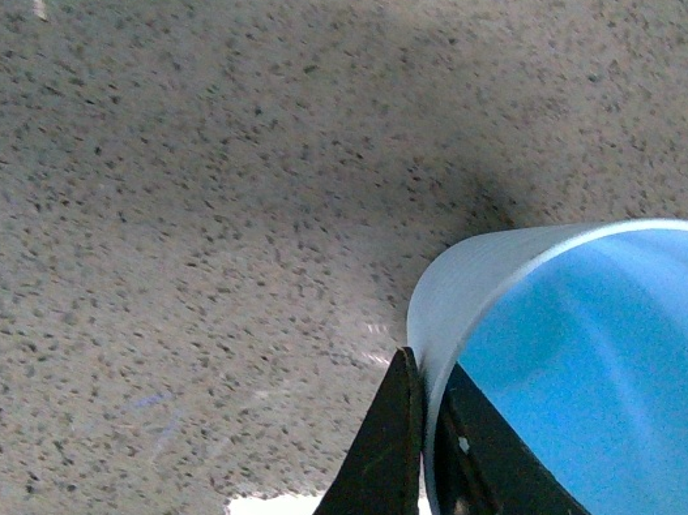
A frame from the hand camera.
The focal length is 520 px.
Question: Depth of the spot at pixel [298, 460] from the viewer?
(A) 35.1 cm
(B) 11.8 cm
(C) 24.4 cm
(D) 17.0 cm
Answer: D

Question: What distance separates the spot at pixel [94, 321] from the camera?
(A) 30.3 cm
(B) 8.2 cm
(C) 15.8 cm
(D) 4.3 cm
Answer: C

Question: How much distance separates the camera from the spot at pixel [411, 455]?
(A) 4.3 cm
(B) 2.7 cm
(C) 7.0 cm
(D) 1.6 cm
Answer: C

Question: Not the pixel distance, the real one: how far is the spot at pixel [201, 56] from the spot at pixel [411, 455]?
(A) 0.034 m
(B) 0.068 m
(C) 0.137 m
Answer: C

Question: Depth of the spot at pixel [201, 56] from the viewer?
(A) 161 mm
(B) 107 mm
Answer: A

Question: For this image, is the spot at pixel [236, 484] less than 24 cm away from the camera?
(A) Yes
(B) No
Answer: A

